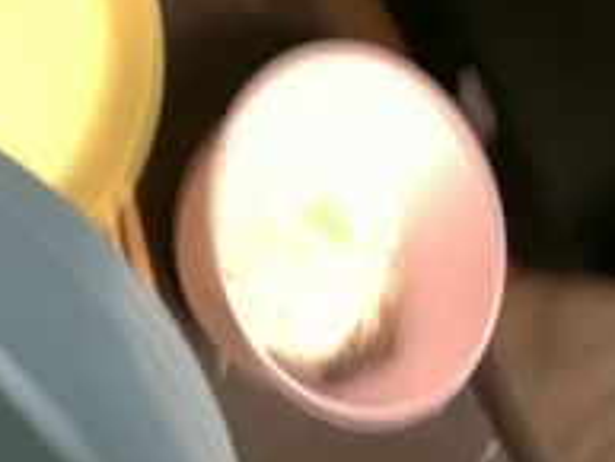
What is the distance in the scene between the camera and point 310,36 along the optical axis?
400 mm

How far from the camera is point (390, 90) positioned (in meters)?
0.358

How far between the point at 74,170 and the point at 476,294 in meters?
0.144

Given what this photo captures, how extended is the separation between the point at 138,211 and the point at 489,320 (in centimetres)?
12.4

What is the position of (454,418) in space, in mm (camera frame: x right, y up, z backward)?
(57, -74, -415)

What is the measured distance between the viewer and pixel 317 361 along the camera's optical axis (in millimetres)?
361

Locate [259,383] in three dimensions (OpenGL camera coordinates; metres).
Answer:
(-0.017, -0.053, -0.363)

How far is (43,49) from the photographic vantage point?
32.8cm

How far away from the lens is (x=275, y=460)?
362 mm

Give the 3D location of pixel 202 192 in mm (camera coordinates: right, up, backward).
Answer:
(-32, 12, -314)

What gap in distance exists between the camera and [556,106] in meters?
0.480

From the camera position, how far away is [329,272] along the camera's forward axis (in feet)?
1.214

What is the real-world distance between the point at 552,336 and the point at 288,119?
0.173 meters

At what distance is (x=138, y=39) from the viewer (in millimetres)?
334

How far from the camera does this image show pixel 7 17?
322 mm

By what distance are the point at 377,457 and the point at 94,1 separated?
0.193 m

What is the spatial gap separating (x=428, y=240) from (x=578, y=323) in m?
0.122

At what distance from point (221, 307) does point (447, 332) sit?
88 millimetres
